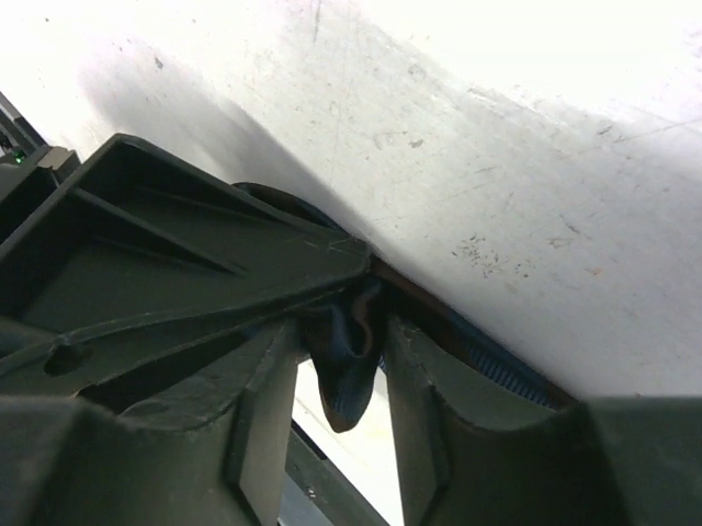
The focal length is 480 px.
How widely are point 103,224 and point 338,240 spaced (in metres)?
0.07

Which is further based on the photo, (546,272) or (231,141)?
(231,141)

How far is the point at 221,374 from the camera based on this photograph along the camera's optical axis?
9.2 centimetres

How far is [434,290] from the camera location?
13.2cm

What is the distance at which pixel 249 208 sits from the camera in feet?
0.47

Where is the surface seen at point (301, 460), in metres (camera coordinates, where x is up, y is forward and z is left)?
(-0.162, 0.389, 0.041)

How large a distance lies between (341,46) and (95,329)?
0.276 ft

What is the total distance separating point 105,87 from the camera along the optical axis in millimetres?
230

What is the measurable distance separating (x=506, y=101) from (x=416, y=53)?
0.069 feet

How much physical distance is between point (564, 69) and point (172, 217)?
10.9 centimetres

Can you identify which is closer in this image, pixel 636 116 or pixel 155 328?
pixel 636 116

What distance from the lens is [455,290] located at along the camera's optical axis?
126 mm

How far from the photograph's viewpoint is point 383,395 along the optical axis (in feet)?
0.64

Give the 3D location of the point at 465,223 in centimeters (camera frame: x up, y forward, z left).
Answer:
(0.9, 11.0, -2.6)

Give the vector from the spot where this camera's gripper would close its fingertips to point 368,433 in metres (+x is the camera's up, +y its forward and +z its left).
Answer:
(-0.067, 0.088, -0.012)

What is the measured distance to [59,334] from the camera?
10.2 cm

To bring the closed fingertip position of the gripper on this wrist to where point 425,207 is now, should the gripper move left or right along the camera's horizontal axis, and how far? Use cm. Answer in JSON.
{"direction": "right", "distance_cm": 2.1}

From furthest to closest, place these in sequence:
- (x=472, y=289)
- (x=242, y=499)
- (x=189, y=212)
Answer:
(x=189, y=212) > (x=472, y=289) > (x=242, y=499)

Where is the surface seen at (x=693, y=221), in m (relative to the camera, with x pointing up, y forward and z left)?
(0.006, 0.074, -0.054)

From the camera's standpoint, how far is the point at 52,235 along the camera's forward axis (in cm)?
11.7

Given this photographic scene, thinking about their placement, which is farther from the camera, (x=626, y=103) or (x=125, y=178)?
(x=125, y=178)

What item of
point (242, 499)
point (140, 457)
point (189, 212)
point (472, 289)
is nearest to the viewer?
point (140, 457)

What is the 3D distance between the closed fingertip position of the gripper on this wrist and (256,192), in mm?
54

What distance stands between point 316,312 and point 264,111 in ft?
0.20

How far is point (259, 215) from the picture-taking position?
143mm

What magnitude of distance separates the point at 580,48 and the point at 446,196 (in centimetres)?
4.3

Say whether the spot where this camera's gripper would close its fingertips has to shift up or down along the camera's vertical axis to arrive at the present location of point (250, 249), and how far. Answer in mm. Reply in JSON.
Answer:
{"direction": "up", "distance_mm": 22}
